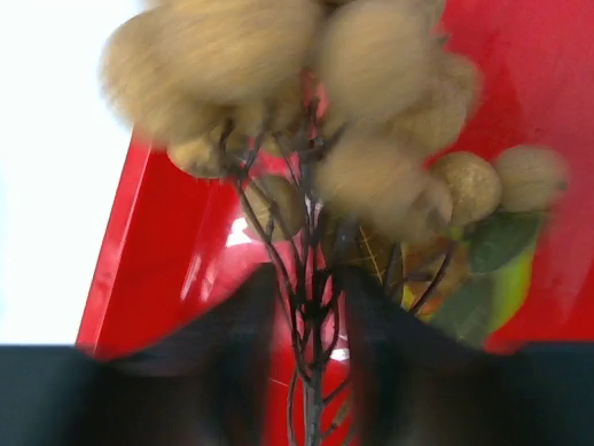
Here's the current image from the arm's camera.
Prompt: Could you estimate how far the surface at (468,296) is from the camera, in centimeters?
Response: Roughly 20.0 centimeters.

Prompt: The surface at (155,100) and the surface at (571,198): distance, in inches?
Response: Approximately 9.1 inches.

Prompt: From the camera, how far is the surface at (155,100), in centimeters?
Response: That's 11.1 centimeters.

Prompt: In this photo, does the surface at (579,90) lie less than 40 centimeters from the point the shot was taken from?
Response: Yes

